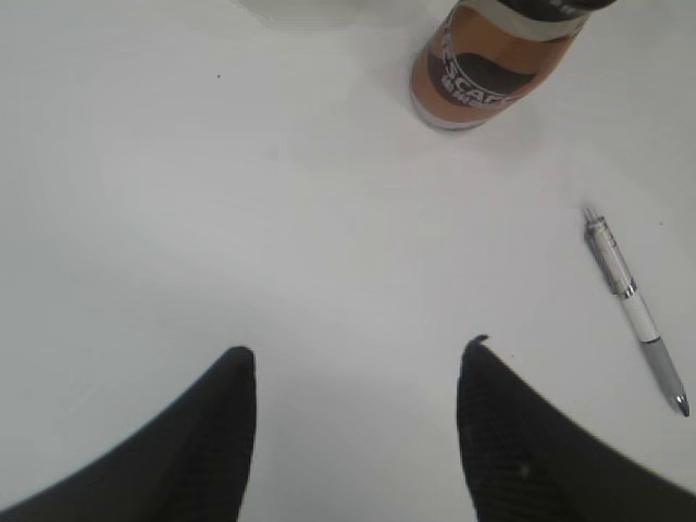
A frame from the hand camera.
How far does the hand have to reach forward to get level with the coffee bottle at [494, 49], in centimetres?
About 15.6 cm along the axis.

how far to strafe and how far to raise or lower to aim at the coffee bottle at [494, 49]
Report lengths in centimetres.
Approximately 6.2 cm to the right and 6.7 cm up.

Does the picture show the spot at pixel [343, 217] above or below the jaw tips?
The spot at pixel [343, 217] appears above the jaw tips in the picture.

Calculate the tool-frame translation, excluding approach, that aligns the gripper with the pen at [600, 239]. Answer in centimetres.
To line the gripper up with the pen at [600, 239] in its own frame, it should move 15.5 cm to the right and 4.7 cm down.

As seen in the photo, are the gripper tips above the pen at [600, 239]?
No.

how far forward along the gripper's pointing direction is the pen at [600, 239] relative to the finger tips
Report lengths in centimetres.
21.6 cm forward.

